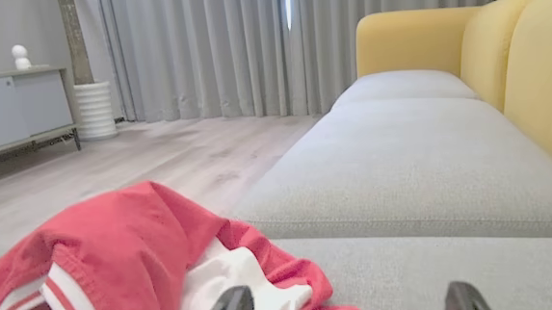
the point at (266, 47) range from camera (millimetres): 3899
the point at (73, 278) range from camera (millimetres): 238
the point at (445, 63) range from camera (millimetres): 2738
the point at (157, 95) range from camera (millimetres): 4176
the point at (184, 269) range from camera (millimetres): 308
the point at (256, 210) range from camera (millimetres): 716
